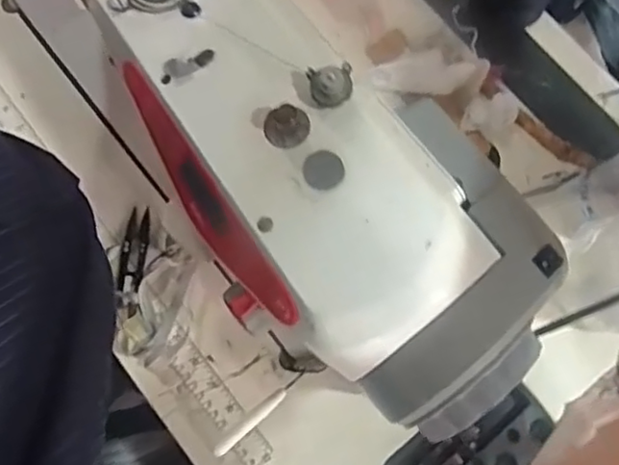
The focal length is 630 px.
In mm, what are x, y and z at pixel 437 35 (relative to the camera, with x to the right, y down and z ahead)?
(131, -200, 626)

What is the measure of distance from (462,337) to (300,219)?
113mm

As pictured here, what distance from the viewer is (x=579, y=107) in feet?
2.035

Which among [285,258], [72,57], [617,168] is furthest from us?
[72,57]

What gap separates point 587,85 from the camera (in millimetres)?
610

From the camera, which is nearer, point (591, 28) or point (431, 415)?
point (431, 415)

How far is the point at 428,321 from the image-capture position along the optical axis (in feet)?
1.170

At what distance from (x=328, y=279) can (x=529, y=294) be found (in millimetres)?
121

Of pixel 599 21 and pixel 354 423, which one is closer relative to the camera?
pixel 354 423

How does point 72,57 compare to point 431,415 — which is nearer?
point 431,415

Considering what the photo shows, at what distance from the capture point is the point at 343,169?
0.368 metres

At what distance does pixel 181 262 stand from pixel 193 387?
0.353 ft

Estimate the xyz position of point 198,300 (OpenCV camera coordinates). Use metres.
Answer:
(-0.098, 0.060, 0.582)

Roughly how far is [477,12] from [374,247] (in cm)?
35.8

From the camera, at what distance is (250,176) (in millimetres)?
374

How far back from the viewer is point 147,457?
30.50 inches

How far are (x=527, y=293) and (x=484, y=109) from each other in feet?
0.889

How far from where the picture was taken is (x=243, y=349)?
22.39 inches

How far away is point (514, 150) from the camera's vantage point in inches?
23.41

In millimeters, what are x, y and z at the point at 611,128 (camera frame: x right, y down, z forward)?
(306, -105, 618)

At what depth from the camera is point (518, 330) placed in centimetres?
36.6

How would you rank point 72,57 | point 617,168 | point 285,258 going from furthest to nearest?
point 72,57, point 617,168, point 285,258

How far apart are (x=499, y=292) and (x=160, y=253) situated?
12.74 inches
